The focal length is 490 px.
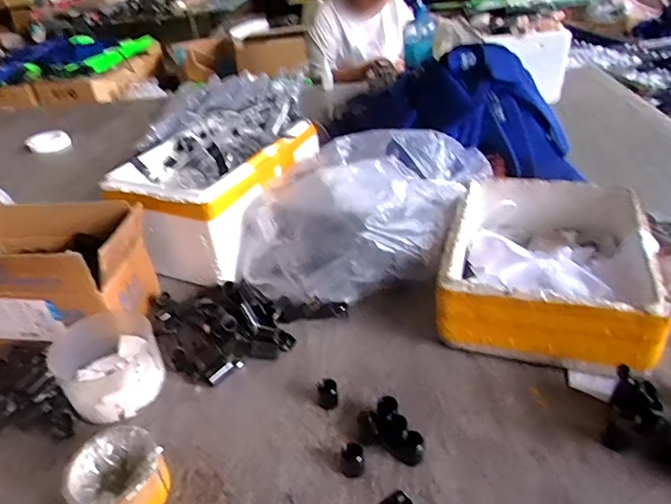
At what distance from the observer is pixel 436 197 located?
706mm

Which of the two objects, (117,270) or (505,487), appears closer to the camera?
(505,487)

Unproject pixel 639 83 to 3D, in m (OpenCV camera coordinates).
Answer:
(0.982, -0.547, 1.599)

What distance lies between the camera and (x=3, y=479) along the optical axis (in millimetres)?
511

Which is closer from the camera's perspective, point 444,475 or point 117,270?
point 444,475

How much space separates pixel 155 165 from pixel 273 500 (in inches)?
22.97

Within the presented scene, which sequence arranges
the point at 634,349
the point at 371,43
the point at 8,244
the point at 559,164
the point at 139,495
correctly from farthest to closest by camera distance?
the point at 371,43 > the point at 559,164 > the point at 8,244 > the point at 634,349 > the point at 139,495

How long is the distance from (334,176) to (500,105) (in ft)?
1.240

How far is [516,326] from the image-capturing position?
0.556 metres

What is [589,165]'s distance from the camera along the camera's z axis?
1076 mm

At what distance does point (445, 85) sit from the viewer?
2.819 feet

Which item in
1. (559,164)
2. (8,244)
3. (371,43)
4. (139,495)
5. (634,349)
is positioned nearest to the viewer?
(139,495)

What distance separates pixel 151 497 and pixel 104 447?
0.075m

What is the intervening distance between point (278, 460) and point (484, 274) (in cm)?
34.1

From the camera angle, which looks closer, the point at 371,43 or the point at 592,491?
the point at 592,491

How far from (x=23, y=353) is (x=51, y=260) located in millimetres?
159

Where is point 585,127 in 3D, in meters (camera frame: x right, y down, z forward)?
(0.526, -0.264, 1.040)

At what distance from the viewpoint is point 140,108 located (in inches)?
64.38

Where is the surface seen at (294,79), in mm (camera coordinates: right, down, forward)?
(-135, -561, 1573)

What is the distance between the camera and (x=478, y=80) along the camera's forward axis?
33.59 inches

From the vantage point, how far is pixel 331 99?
1.546 meters

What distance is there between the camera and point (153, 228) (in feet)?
2.408

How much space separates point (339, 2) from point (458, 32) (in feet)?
2.149
